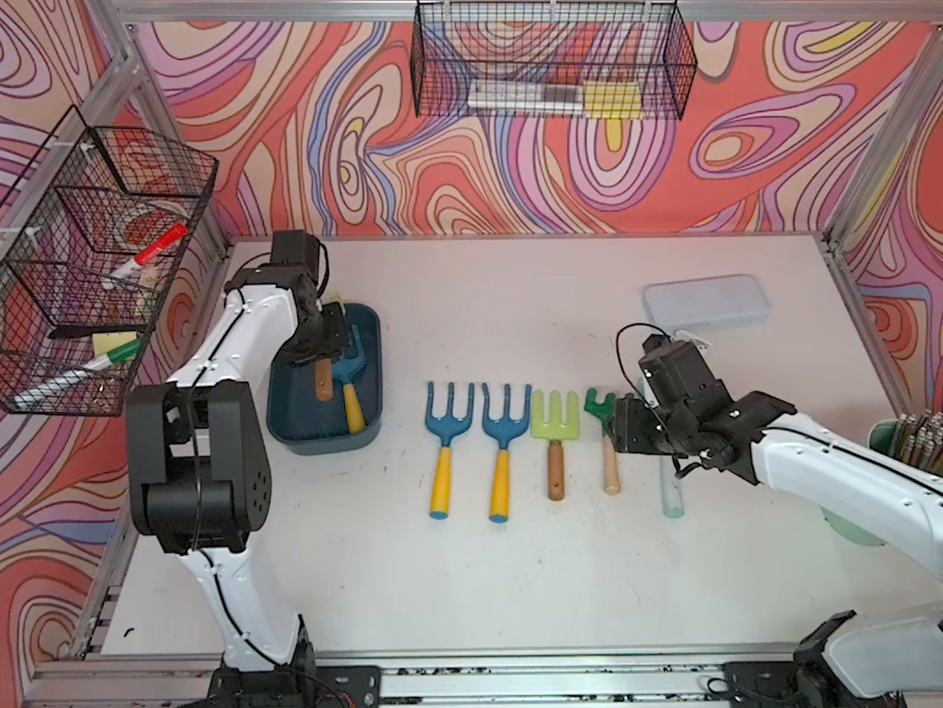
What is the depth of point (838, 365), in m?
1.060
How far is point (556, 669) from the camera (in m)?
0.786
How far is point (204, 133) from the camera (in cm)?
107.7
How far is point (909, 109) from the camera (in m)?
1.029
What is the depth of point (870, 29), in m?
0.962
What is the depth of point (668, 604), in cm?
82.7
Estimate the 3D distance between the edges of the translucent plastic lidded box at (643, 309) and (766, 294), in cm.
22.0
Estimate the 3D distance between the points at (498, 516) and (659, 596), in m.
0.229
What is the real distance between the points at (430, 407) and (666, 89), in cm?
58.5
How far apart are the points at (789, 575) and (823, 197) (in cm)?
70.4
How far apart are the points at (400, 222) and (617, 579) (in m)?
0.735
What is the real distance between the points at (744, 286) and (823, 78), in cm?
35.4
